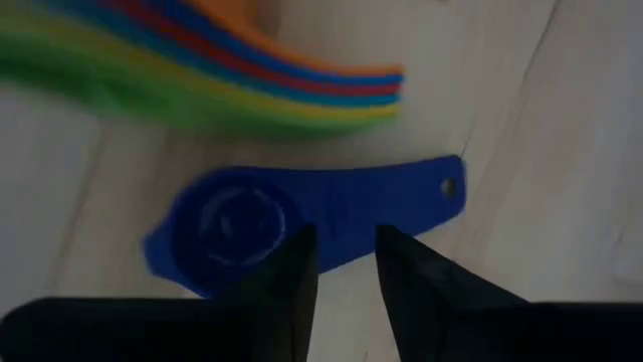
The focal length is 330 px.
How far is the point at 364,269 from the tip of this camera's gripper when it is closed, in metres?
0.045

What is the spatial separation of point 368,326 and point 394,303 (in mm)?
74

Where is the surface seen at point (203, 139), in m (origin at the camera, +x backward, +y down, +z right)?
(-0.133, -0.018, -0.049)

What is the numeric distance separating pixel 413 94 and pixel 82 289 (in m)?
0.163

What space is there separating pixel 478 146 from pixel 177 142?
13.2 cm

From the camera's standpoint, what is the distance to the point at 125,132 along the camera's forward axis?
0.129 meters

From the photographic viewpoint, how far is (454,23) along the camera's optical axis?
0.141 m

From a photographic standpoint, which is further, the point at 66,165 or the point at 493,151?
the point at 493,151

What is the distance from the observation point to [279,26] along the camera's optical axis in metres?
0.132

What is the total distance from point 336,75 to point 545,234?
0.129 m

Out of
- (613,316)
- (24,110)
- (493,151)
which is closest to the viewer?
(613,316)

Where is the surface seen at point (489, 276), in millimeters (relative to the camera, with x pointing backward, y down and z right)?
(-159, 45, 82)

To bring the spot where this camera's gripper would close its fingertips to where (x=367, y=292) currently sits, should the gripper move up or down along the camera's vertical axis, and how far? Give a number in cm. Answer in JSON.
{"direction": "down", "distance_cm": 3.1}

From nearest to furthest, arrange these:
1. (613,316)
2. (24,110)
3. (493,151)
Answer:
(613,316) → (24,110) → (493,151)

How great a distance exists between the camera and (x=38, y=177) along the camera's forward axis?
12.7cm

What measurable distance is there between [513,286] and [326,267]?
9.8 cm

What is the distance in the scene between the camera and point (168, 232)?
12.6cm

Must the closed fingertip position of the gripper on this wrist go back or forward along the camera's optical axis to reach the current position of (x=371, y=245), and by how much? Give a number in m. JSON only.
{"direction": "forward", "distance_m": 0.030}

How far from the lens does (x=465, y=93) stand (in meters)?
0.146

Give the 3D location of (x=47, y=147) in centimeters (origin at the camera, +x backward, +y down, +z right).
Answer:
(-12.6, -1.4, -10.8)

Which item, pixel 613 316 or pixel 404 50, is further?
pixel 404 50

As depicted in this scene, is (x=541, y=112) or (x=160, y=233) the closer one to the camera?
(x=160, y=233)

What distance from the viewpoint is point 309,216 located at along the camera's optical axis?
0.132 meters

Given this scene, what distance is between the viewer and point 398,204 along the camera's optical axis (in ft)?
0.462

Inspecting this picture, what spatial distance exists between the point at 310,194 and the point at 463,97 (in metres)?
0.082

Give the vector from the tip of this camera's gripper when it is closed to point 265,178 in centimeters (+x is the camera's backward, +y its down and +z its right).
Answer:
(-2.1, -2.1, -3.3)

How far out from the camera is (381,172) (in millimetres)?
139
